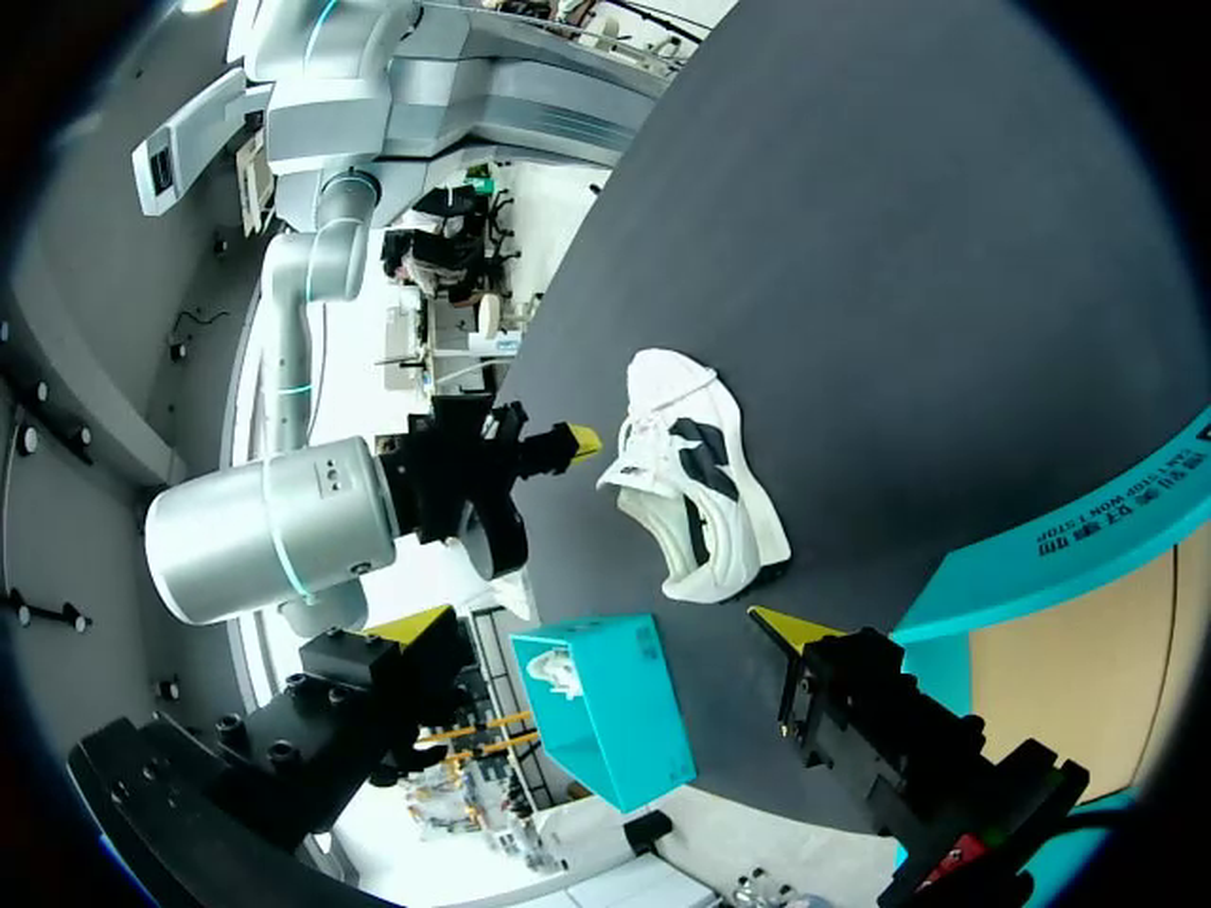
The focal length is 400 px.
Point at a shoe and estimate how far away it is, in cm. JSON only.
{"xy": [684, 477], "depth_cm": 35.5}
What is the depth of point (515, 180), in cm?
324.0
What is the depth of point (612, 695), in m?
0.49
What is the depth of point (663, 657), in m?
0.54
